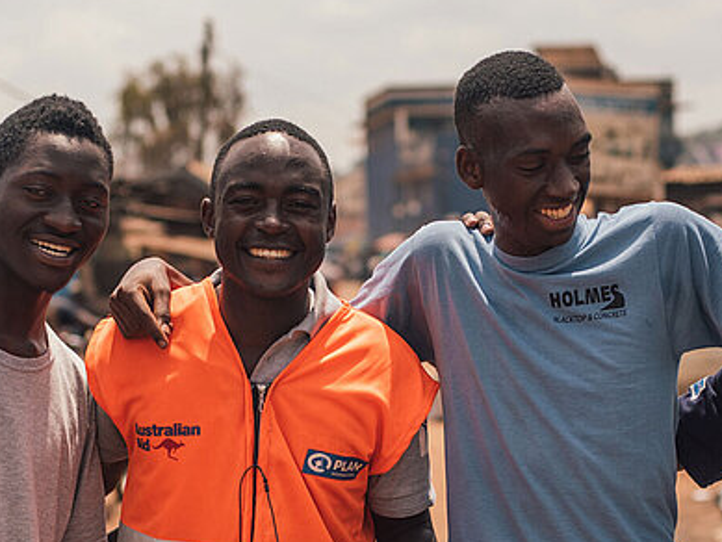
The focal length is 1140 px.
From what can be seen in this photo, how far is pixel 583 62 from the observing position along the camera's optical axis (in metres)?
33.1

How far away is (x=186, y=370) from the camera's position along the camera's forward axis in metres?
2.46

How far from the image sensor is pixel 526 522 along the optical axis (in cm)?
247

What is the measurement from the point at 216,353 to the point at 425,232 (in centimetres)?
65

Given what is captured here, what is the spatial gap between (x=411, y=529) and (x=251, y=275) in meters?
0.66

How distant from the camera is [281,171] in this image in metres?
2.48

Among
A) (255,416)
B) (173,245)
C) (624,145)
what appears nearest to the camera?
(255,416)

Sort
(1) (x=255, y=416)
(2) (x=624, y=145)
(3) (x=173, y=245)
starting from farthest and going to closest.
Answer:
1. (2) (x=624, y=145)
2. (3) (x=173, y=245)
3. (1) (x=255, y=416)

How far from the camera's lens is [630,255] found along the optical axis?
2622mm

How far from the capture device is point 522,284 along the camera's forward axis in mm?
2643

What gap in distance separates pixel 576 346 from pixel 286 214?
713 millimetres

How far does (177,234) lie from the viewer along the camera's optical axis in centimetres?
1938

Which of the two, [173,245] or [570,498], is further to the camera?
[173,245]

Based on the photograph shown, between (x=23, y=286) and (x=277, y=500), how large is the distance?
0.74 m

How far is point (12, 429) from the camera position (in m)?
2.39

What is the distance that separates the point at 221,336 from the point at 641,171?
988 inches

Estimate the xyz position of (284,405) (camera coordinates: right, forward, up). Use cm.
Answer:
(-16, 240, -29)

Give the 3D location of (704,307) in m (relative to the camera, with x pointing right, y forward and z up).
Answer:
(0.79, 2.59, -0.08)

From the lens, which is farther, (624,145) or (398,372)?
(624,145)

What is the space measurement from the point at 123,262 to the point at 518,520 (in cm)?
1544

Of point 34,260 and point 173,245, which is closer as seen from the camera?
point 34,260

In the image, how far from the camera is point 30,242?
2.46 m

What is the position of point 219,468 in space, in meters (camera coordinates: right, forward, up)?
(-0.30, 2.38, -0.41)
